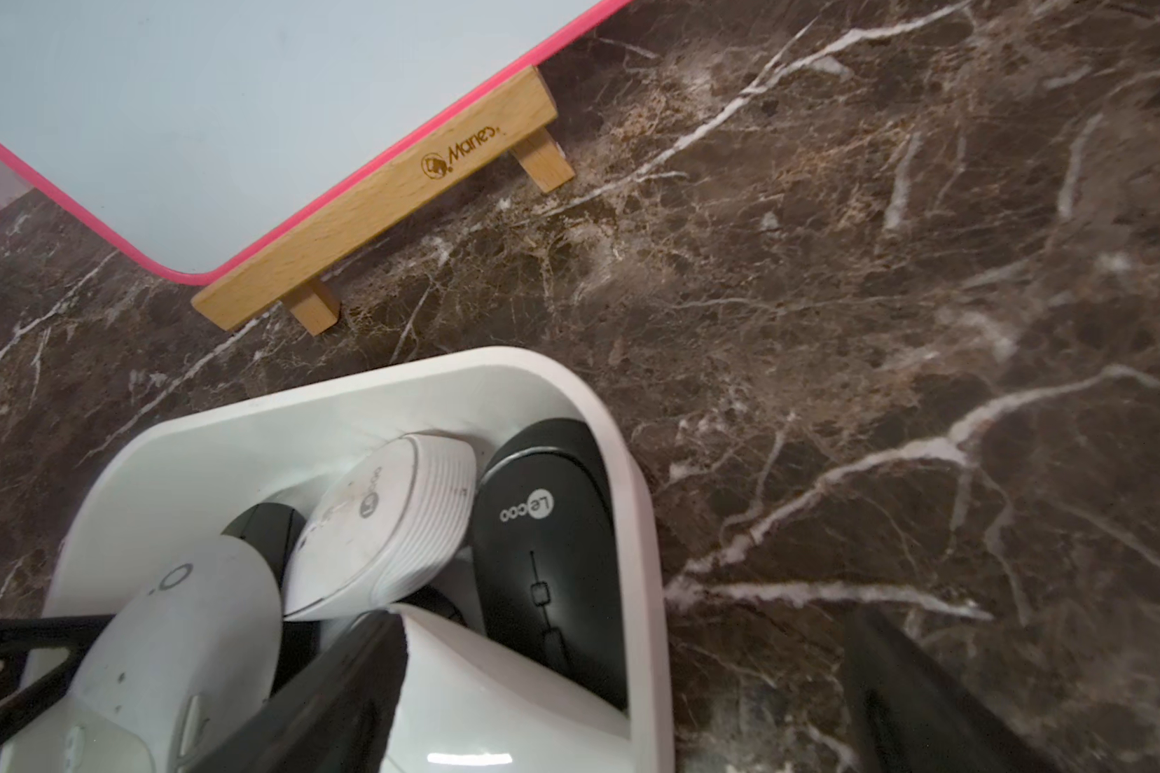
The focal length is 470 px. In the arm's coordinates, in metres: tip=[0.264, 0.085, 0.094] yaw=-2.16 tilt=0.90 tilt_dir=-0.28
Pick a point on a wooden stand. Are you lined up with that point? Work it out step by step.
Wooden stand: at (383, 201)
Where the gripper would land if it went straight down: (699, 609)
Offset right in the image: about -0.118 m
Offset up in the image: about 0.151 m
Image right, in the arm's axes = (cos(yaw), sin(yaw)) = (cos(-2.16), sin(-2.16)) = (-0.556, -0.831)
Image up, in the arm's axes = (-sin(yaw), cos(yaw)) = (0.831, -0.556)
Move = offset right * image right + offset up * image up = -0.118 * (-0.556, -0.831) + 0.151 * (0.831, -0.556) = (0.191, 0.014) m
Target = tip + move = (0.264, 0.085) + (0.191, 0.014) = (0.455, 0.099) m
Distance to move = sqrt(0.191^2 + 0.014^2) = 0.192 m
Lined up (within 0.02 m)? 0.192 >= 0.02, so no
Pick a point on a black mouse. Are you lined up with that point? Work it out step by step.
Black mouse: at (544, 530)
Where the gripper would land if it went straight down: (699, 609)
Offset right in the image: about -0.040 m
Offset up in the image: about 0.022 m
Image right, in the arm's axes = (cos(yaw), sin(yaw)) = (cos(-2.16), sin(-2.16)) = (-0.556, -0.831)
Image up, in the arm's axes = (-sin(yaw), cos(yaw)) = (0.831, -0.556)
Move = offset right * image right + offset up * image up = -0.040 * (-0.556, -0.831) + 0.022 * (0.831, -0.556) = (0.041, 0.021) m
Target = tip + move = (0.264, 0.085) + (0.041, 0.021) = (0.305, 0.106) m
Distance to move = sqrt(0.041^2 + 0.021^2) = 0.046 m
Lined up (within 0.02 m)? 0.046 >= 0.02, so no
